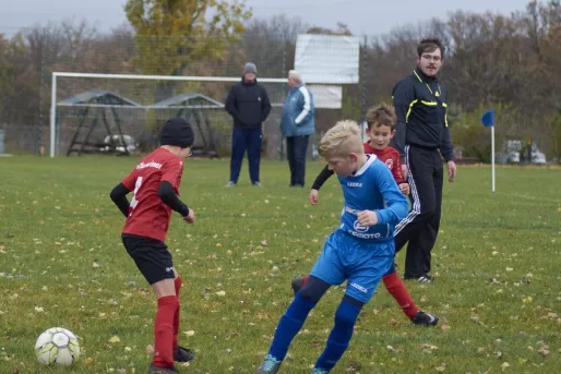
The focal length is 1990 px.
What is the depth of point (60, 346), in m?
12.070
